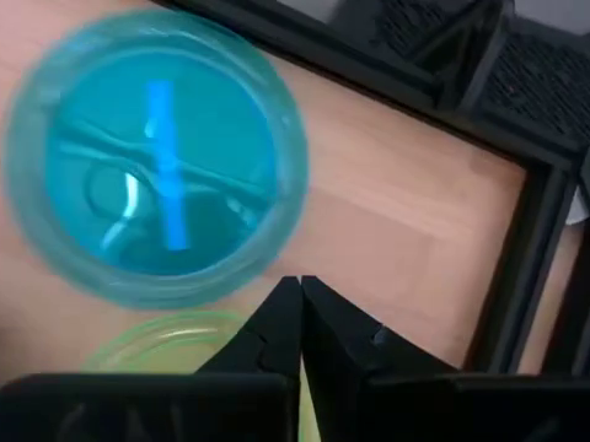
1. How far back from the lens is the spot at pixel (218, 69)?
Approximately 21.8 centimeters.
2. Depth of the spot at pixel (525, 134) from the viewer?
Approximately 25.1 centimeters.
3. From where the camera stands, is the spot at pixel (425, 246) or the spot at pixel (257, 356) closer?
The spot at pixel (257, 356).
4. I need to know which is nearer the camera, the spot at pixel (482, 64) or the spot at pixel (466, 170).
The spot at pixel (482, 64).
